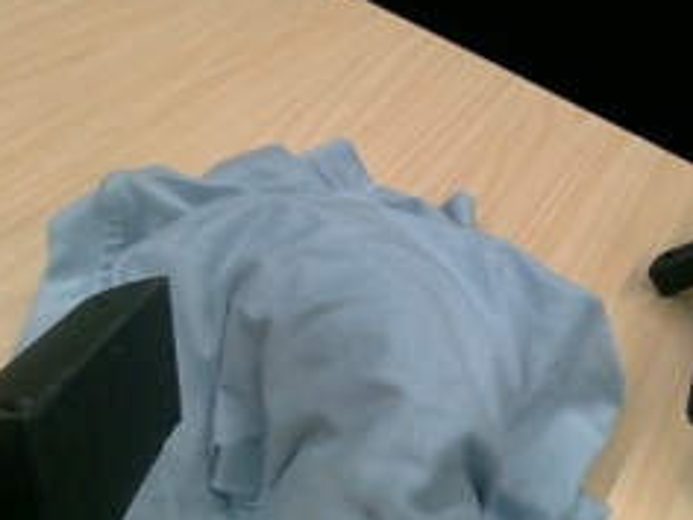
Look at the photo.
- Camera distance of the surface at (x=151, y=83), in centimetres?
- That's 35.8 cm.
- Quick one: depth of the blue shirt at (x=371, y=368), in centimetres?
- It's 16.6 cm away.
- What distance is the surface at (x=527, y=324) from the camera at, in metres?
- Close to 0.211 m.
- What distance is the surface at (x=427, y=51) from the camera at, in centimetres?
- Its depth is about 41.2 cm.
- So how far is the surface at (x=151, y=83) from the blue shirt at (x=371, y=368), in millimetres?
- Estimated: 255 mm.
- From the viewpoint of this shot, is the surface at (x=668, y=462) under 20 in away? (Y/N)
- Y
